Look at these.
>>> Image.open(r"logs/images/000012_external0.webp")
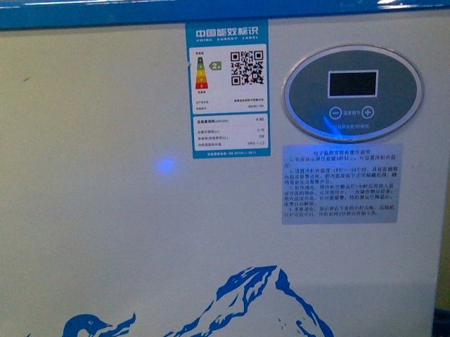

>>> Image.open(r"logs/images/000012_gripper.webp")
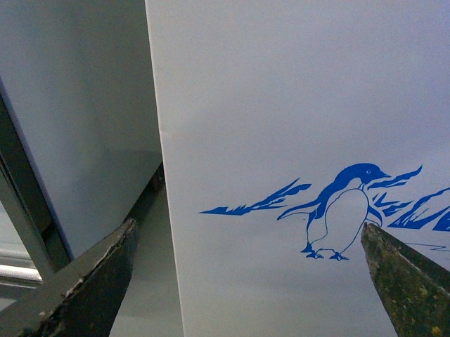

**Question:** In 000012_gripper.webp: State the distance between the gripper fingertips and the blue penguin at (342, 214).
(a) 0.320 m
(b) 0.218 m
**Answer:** b

